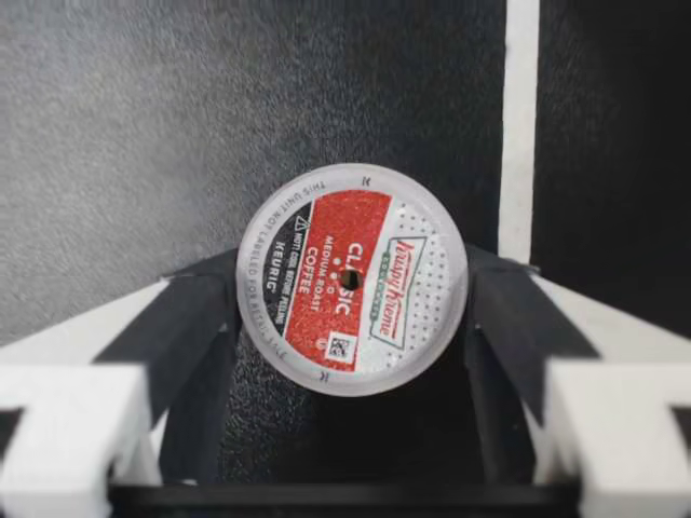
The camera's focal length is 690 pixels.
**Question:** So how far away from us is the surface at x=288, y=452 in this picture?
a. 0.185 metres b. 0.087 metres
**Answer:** a

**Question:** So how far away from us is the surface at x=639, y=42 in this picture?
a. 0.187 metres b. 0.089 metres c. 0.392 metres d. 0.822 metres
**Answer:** a

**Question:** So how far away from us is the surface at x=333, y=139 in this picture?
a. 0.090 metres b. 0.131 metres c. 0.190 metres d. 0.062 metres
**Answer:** c

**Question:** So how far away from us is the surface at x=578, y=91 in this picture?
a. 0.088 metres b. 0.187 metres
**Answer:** b

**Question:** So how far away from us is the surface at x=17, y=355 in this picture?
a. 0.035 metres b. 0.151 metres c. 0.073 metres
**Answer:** c

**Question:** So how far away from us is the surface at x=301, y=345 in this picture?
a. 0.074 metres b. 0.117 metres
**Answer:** b

